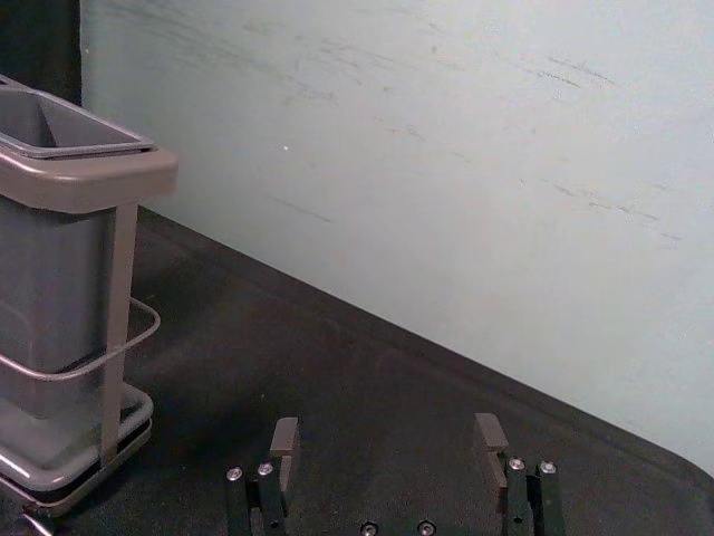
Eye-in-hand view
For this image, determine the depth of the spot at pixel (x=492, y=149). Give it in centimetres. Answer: 62.4
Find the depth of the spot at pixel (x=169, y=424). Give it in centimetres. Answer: 26.3
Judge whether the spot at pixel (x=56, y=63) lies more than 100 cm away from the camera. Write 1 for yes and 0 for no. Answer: 0
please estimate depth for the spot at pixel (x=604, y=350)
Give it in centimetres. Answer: 67.8
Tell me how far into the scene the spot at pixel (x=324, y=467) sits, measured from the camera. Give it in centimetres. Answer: 27.0
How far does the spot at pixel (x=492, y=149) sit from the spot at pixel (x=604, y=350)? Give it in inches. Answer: 14.1
